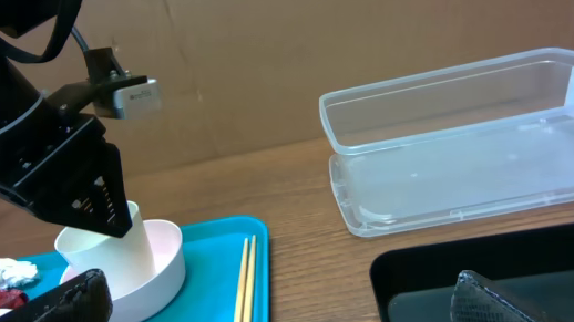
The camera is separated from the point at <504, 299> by 7.6 centimeters.
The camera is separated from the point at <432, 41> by 57.0 centimeters.
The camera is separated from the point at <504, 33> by 56.7 centimeters.
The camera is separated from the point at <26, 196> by 21.4 centimeters.
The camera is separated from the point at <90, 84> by 27.0 centimeters.
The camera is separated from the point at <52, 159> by 21.9 centimeters.
